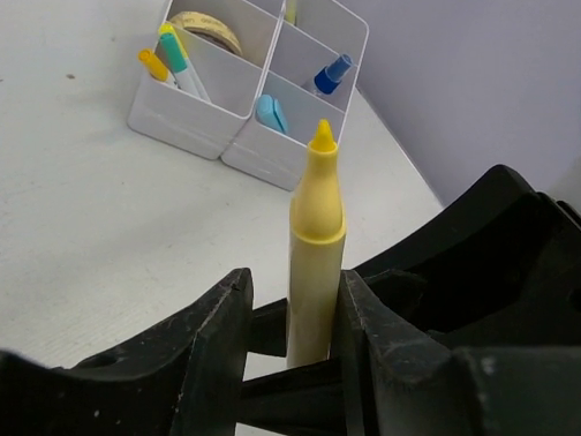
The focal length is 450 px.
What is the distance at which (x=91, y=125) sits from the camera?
0.406m

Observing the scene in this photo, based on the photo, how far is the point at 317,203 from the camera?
108mm

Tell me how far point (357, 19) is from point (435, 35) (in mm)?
209

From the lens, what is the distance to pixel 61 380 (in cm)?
4.2

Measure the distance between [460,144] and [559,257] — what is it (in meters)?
0.549

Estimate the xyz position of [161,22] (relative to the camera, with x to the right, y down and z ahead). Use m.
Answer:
(-0.107, -0.163, 0.385)

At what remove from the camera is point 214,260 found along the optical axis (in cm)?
40.8

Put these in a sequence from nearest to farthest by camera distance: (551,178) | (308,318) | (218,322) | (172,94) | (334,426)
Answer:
(218,322), (308,318), (334,426), (172,94), (551,178)

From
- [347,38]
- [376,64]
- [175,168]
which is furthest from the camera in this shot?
[376,64]

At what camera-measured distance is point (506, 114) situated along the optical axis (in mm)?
603

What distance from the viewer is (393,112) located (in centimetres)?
70.9

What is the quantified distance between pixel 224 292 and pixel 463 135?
611 millimetres

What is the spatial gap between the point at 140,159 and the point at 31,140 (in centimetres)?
8.6

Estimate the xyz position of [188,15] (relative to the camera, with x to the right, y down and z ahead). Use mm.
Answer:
(-88, -174, 395)

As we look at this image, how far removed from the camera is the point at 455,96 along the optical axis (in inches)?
25.14

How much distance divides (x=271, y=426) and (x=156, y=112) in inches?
12.62

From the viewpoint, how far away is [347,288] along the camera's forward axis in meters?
0.122

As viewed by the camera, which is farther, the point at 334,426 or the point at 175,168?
the point at 175,168

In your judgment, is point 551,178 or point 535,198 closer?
point 535,198

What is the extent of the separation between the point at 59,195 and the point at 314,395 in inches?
11.82

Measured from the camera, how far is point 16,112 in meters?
0.375

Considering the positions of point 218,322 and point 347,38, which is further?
point 347,38

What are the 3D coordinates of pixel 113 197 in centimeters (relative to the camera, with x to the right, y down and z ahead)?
(-14.8, -1.7, 38.5)
